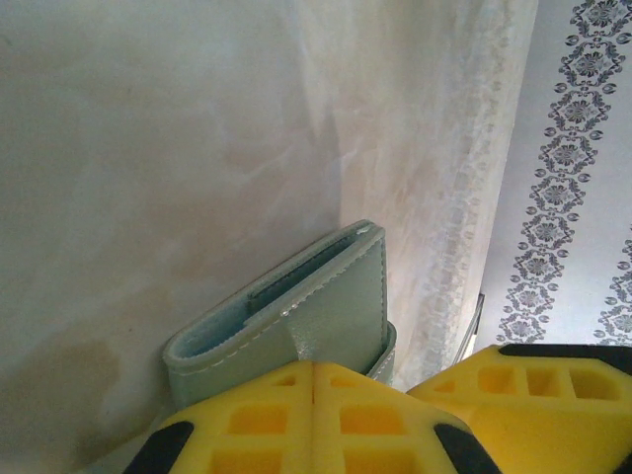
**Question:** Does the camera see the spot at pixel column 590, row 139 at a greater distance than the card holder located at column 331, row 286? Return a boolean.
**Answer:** true

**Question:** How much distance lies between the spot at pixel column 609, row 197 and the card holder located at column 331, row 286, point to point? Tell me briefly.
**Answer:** Straight line: 0.616 metres.

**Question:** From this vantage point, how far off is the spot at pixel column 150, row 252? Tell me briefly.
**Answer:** Its depth is about 0.067 metres.

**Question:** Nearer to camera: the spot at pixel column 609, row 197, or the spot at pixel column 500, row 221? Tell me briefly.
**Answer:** The closer one is the spot at pixel column 609, row 197.

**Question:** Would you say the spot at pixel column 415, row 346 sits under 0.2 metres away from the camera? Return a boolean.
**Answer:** false

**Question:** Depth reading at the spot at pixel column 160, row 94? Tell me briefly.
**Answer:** 0.062 metres.

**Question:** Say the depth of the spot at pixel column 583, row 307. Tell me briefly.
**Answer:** Maybe 0.603 metres.

